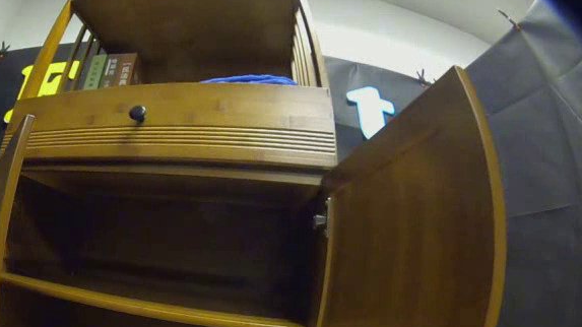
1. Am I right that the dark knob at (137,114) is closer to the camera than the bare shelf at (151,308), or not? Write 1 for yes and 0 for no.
0
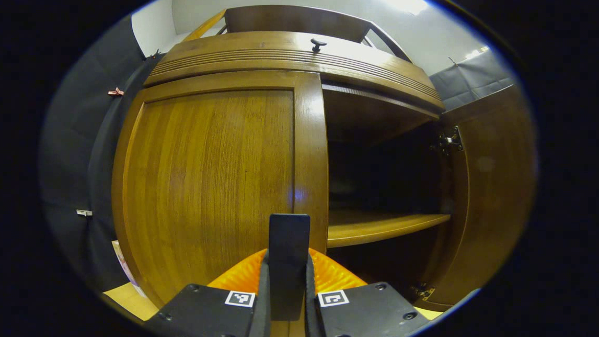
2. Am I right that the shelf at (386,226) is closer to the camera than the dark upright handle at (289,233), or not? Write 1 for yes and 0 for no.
0
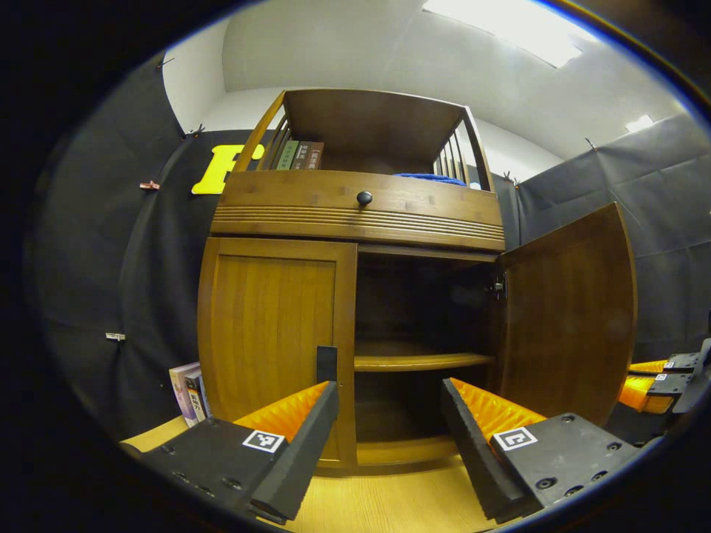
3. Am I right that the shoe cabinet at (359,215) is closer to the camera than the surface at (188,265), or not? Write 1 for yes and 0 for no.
1
